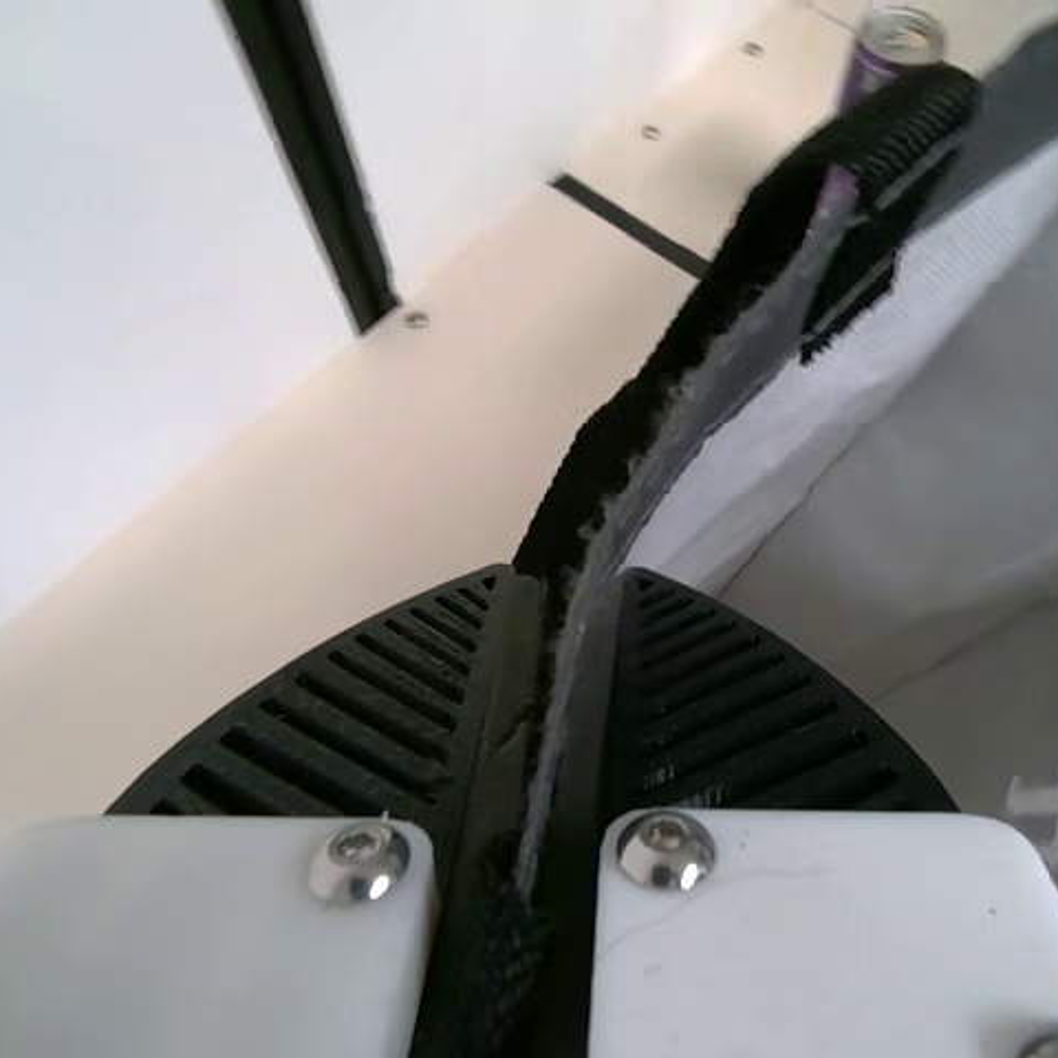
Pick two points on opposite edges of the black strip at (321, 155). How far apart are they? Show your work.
Actual span ≈ 3.5 cm
Edge pixels: (289, 168), (346, 145)
Apparent span = sqrt((346 - 289)^2 + (168 - 145)^2) = 61 px
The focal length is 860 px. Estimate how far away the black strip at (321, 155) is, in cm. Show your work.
Distance = focal length * actual span / apparent span = 860 * 3.5 / 61 = 49.3 cm
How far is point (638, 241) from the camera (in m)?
0.641
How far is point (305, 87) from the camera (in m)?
0.442
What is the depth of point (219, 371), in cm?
52.0
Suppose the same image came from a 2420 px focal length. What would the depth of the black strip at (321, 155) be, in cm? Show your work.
Distance = focal length * actual span / apparent span = 2420 * 3.5 / 61 = 138.9 cm
